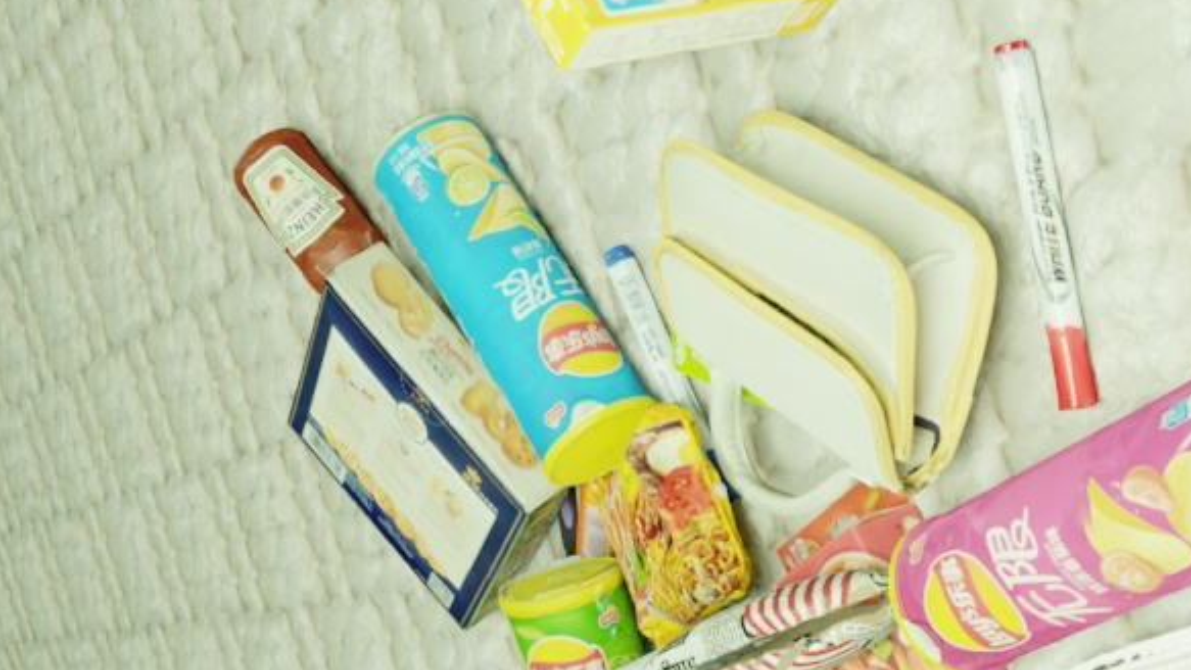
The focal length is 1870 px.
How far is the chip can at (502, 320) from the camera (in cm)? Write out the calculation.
Edge pixels: (412, 124), (615, 466)
Real size across the line of sight ≈ 21.6 cm
Size in the image = √((615 − 412)² + (466 − 124)²) = 398 px
Depth = focal length × real size ÷ size in the image = 1870 × 21.6 ÷ 398 = 101.5 cm
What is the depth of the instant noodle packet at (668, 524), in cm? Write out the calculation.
Edge pixels: (646, 411), (713, 613)
Real size across the line of sight ≈ 11.0 cm
Size in the image = √((713 − 646)² + (613 − 411)²) = 213 px
Depth = focal length × real size ÷ size in the image = 1870 × 11.0 ÷ 213 = 96.6 cm
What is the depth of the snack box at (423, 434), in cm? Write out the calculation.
Edge pixels: (320, 306), (531, 554)
Real size across the line of sight ≈ 19.4 cm
Size in the image = √((531 − 320)² + (554 − 306)²) = 326 px
Depth = focal length × real size ÷ size in the image = 1870 × 19.4 ÷ 326 = 111.3 cm
